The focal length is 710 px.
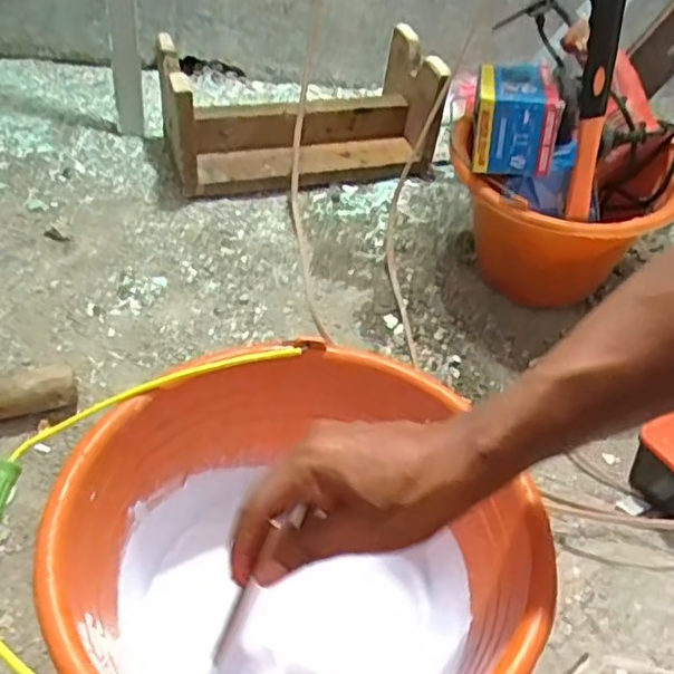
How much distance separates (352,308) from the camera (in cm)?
82.3

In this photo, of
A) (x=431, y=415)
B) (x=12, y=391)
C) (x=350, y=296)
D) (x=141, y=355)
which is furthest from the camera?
(x=350, y=296)

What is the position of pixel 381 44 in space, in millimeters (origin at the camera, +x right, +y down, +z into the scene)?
(70, -464, 1120)

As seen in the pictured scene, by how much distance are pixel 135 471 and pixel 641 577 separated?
44.8 cm

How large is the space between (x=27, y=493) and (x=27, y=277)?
284 millimetres

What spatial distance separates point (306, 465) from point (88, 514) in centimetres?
14.7

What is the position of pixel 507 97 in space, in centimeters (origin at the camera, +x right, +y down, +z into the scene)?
(16.6, -23.3, 68.9)

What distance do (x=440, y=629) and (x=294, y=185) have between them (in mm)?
620

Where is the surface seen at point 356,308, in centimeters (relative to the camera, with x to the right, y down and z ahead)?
(2.3, -3.3, 82.3)

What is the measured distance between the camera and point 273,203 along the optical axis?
0.958 metres

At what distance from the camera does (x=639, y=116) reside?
2.560 ft

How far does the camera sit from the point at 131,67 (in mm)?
984

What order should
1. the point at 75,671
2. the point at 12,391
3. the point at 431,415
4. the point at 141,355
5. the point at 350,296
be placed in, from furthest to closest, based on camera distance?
the point at 350,296, the point at 141,355, the point at 12,391, the point at 431,415, the point at 75,671

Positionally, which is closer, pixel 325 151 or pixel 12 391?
pixel 12 391

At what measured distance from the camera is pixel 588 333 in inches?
14.47

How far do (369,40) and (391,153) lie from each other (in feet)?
0.771

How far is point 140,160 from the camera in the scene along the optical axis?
0.996 m

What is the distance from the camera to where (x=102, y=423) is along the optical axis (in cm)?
43.5

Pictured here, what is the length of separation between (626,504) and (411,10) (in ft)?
2.547

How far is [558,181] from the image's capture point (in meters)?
0.737

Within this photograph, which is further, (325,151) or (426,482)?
(325,151)

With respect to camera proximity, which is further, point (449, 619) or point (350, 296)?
point (350, 296)

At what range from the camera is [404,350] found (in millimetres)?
777
